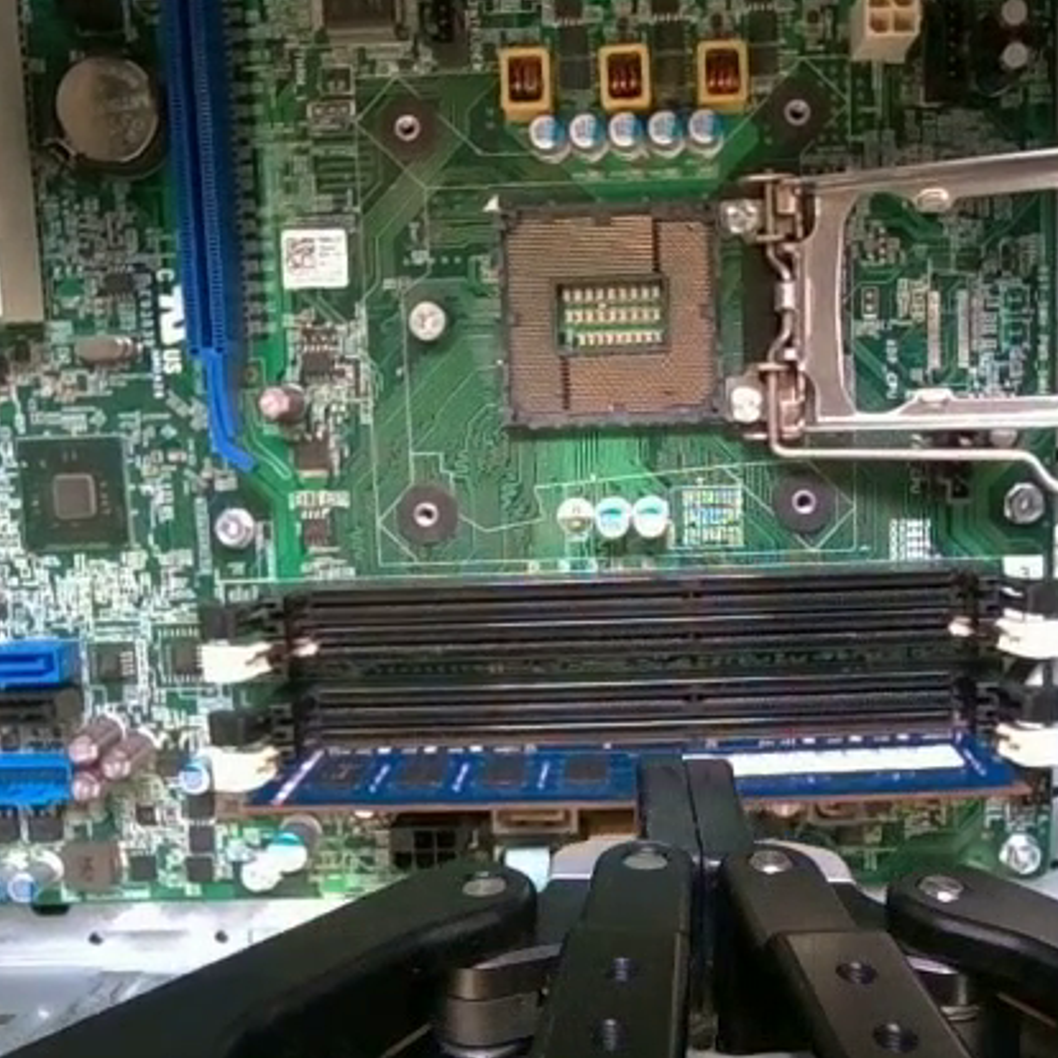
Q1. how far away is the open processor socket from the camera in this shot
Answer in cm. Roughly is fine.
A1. 20 cm

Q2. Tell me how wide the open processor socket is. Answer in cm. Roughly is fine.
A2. 4 cm

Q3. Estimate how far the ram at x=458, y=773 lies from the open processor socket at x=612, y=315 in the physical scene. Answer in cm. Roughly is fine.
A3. 9 cm

